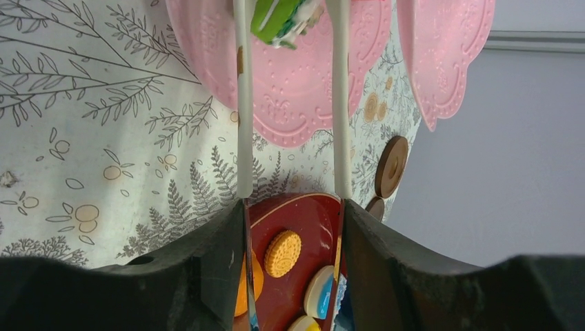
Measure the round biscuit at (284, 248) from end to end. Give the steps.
Real size: about 4.7 cm
Opposite edges: (271, 275), (293, 232)
Apparent size = sqrt((293 - 271)^2 + (275 - 232)^2) = 48 px
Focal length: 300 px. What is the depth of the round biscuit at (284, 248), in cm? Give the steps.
Distance = focal length * real size / apparent size = 300 * 4.7 / 48 = 29.4 cm
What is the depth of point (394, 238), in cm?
9.2
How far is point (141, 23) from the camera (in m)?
0.15
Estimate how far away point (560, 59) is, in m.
0.53
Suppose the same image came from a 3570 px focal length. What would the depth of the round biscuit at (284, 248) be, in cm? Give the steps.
Distance = focal length * real size / apparent size = 3570 * 4.7 / 48 = 349.6 cm
